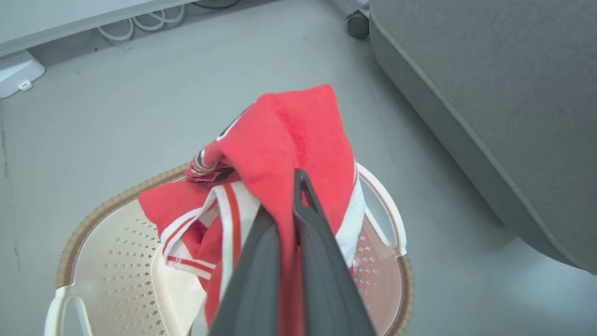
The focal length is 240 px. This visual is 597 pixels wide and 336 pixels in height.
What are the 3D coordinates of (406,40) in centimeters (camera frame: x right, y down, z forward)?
(17.8, -21.1, 37.9)

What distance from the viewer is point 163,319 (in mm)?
294

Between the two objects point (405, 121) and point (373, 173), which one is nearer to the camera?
point (373, 173)

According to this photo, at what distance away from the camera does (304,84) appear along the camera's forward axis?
1.602ft

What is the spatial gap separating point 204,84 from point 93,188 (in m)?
0.258

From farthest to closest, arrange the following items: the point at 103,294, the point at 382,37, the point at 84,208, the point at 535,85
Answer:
1. the point at 382,37
2. the point at 84,208
3. the point at 535,85
4. the point at 103,294

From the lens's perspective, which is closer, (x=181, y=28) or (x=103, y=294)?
(x=103, y=294)

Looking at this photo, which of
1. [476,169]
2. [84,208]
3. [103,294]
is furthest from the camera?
[476,169]

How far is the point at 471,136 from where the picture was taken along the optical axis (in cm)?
35.1

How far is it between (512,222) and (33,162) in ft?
2.523

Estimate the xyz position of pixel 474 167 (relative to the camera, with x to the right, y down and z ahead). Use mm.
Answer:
(286, -2, 381)

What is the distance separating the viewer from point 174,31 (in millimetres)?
490

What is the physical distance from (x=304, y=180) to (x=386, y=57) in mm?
452

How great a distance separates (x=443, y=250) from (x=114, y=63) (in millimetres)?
701

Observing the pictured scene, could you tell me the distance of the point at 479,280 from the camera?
0.394 metres

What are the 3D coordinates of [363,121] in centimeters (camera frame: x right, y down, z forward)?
(13.2, -9.6, 47.8)

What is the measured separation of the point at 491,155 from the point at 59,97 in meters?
0.720

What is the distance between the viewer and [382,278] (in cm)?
25.7

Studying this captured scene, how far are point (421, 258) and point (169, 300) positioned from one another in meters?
0.385

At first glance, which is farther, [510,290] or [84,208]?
[510,290]

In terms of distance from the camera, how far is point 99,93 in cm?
41.0

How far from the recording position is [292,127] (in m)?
0.102

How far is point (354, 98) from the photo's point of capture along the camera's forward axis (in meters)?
0.496
